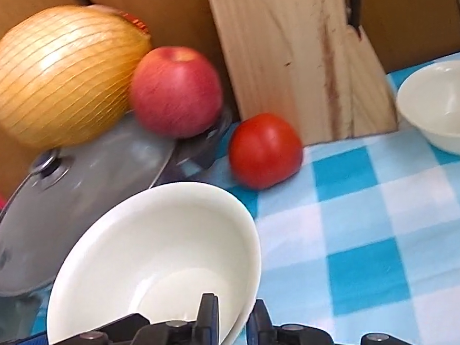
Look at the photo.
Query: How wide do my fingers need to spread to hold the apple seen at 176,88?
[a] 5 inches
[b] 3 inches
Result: b
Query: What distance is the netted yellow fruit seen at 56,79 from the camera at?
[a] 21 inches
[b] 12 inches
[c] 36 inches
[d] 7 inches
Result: b
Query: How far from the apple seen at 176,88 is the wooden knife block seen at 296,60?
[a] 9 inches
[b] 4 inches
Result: b
